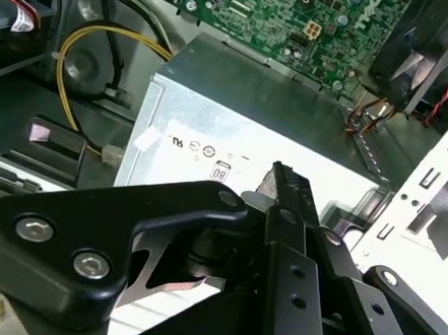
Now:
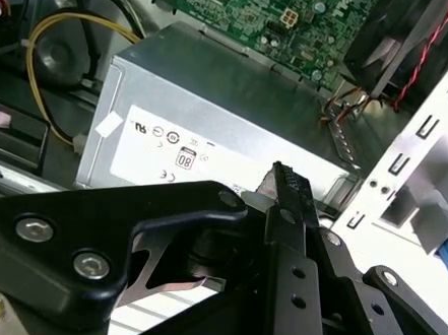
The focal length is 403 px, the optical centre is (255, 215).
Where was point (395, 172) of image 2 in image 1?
[426, 185]
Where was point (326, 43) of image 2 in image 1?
[348, 54]
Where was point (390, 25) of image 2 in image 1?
[420, 42]
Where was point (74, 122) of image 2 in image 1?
[100, 131]
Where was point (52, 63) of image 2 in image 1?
[76, 73]
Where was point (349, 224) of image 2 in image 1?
[379, 236]
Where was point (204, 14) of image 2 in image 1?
[228, 26]
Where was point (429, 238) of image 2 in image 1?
[444, 244]
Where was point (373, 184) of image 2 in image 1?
[404, 197]
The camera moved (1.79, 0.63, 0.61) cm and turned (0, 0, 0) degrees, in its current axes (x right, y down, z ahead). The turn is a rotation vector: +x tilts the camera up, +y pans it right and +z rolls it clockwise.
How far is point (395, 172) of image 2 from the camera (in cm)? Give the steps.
Same point in image 1: (426, 185)
Lens distortion: small
Corrected for the turn = (426, 185) rotated by (0, 0, 0) degrees = (426, 185)
Disparity in x = 426 - 395 = 31 px
Pixels from centre = 426 - 255 = 171 px
Depth = (focal length · move right - pixels from centre · move ahead) / disparity = (403 · 1.79 - 171 · 0.61) / 31 = (721.37 - 104.31) / 31 = 617.06 / 31 = 19.9 cm
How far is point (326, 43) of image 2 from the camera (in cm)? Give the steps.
Same point in image 1: (348, 54)
Lens distortion: small
Corrected for the turn = (348, 54) rotated by (0, 0, 0) degrees = (348, 54)
Disparity in x = 348 - 326 = 22 px
Pixels from centre = 348 - 255 = 93 px
Depth = (focal length · move right - pixels from centre · move ahead) / disparity = (403 · 1.79 - 93 · 0.61) / 22 = (721.37 - 56.73) / 22 = 664.64 / 22 = 30.2 cm
